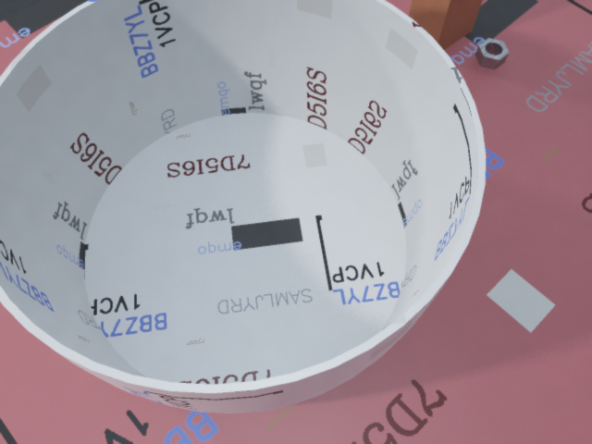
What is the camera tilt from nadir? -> approx. 28°
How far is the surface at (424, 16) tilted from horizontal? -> approx. 90°
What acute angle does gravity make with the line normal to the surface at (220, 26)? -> approx. 86°
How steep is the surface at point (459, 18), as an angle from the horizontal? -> approx. 90°
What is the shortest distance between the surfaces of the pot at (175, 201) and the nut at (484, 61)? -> approx. 9.5 centimeters
